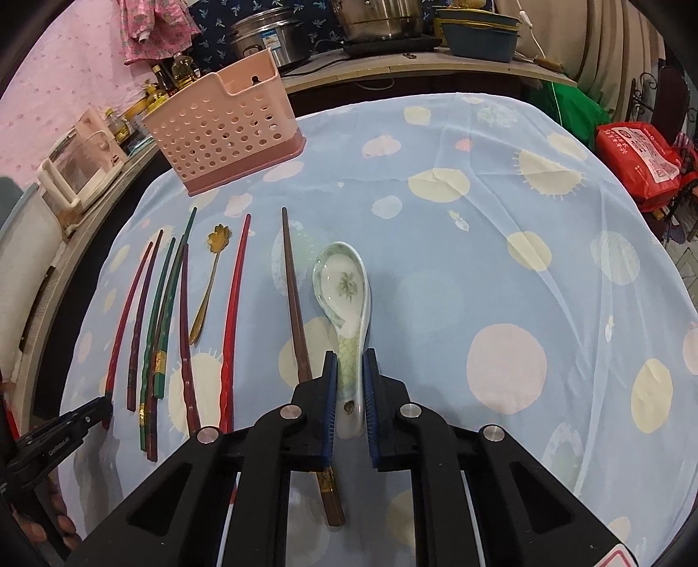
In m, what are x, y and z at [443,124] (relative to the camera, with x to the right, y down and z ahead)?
(0.105, -0.192, 0.252)

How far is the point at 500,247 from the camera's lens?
156mm

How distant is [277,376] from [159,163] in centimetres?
72.1

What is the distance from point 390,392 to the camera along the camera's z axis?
87 mm

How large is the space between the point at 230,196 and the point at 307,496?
11.82 inches

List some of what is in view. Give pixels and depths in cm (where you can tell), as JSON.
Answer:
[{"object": "white ceramic spoon", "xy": [343, 288], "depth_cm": 16.2}, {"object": "white appliance", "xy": [78, 171]}, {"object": "blue tub", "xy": [479, 36]}, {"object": "red bag", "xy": [636, 161]}]

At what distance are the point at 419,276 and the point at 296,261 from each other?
89 millimetres

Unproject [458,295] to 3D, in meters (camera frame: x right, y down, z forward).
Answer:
(0.062, 0.001, 0.148)

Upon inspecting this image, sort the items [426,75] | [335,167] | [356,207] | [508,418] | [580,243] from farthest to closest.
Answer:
[426,75], [335,167], [356,207], [580,243], [508,418]

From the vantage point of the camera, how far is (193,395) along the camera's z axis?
154mm

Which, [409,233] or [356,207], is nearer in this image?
[409,233]

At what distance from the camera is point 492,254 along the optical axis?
155mm

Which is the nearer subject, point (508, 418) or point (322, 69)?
point (508, 418)

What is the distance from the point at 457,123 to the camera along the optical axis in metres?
0.247

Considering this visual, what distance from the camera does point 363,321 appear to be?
14.4cm

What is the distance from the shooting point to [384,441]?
2.56 inches

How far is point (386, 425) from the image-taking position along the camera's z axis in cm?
7.1

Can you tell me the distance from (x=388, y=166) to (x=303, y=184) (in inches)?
3.32
